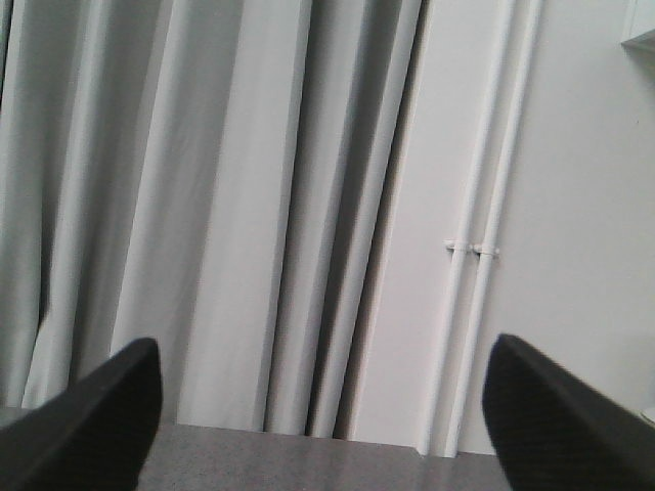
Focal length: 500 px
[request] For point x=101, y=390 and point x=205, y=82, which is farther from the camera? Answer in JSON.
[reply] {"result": "point x=205, y=82"}
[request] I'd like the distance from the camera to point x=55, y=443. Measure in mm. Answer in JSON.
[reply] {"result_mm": 73}
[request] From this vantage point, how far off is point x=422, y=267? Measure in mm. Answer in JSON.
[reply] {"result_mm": 846}
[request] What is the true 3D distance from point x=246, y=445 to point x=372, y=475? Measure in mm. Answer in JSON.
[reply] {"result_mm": 192}
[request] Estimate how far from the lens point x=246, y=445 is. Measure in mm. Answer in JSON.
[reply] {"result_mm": 760}
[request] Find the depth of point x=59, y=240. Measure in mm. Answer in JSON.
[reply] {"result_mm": 742}
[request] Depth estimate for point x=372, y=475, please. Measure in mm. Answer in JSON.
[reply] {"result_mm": 741}
